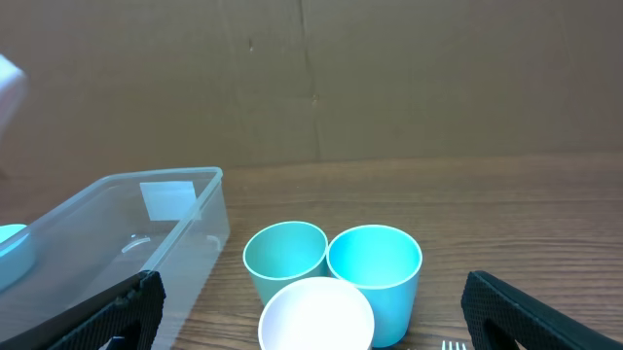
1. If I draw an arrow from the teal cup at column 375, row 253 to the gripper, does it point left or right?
Left
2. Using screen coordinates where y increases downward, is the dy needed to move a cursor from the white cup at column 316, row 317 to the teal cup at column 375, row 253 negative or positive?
Negative
